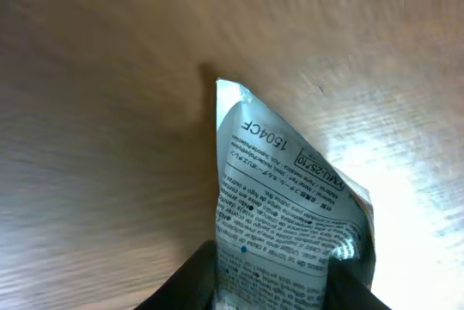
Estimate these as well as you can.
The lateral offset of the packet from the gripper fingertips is 1 centimeter to the right.
